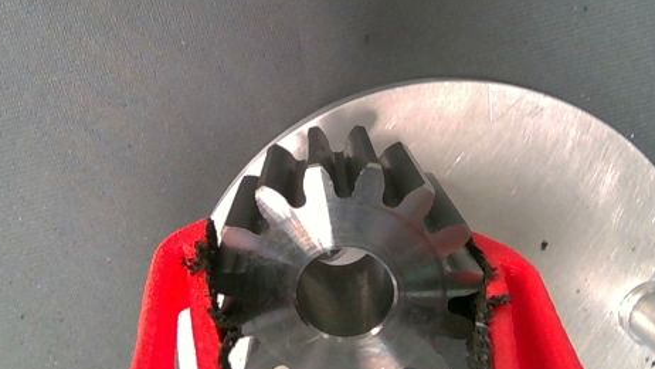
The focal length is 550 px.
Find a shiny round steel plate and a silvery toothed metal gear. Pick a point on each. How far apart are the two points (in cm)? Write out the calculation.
Shiny round steel plate: at (542, 178), depth ~ 13.2 cm
Silvery toothed metal gear: at (308, 223), depth ~ 8.3 cm
Difference across the image ~ 5.9 cm
Depth difference = 13.2 - 8.3 = 4.9 cm
Total distance = sqrt(difference across the image**2 + depth difference**2) = sqrt(5.9**2 + 4.9**2) = 7.7 cm
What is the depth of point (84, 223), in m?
0.14
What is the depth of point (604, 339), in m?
0.14
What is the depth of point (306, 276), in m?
0.09
